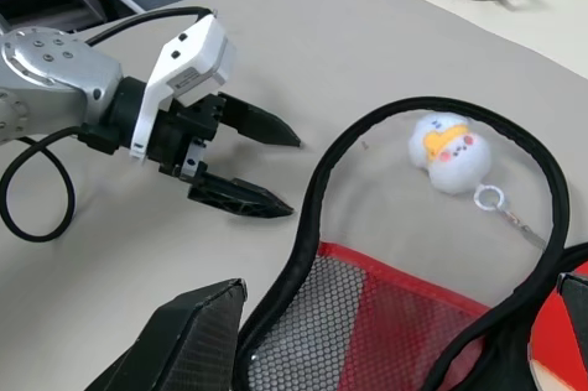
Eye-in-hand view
1. In this image, is the white plush charm narrower than 2 cm?
a) No
b) Yes
a)
2. What is the longest dimension of the white plush charm?
a) 10.4 cm
b) 6.6 cm
b)
3. Along the viewing direction, how far away is the white plush charm?
a) 255.7 cm
b) 132.0 cm
c) 35.2 cm
d) 68.2 cm
c)
